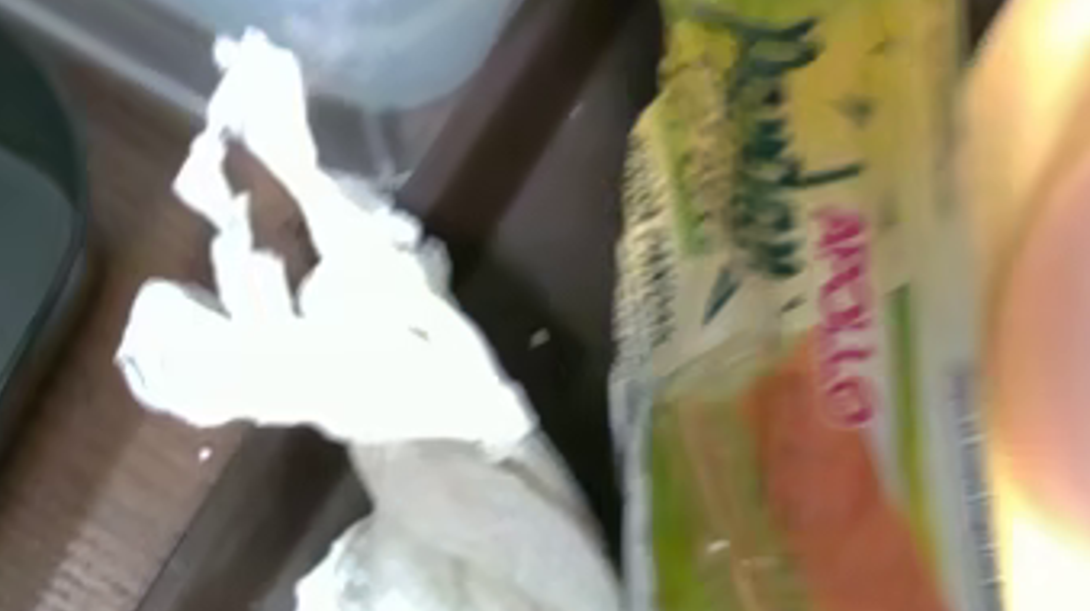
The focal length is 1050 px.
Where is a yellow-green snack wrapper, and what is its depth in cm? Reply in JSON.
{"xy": [799, 281], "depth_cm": 13.9}
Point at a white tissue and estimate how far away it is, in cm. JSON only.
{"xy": [454, 602], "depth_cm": 13.9}
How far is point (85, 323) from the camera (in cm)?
16.2
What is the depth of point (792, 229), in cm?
14.0
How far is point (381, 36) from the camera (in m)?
0.155
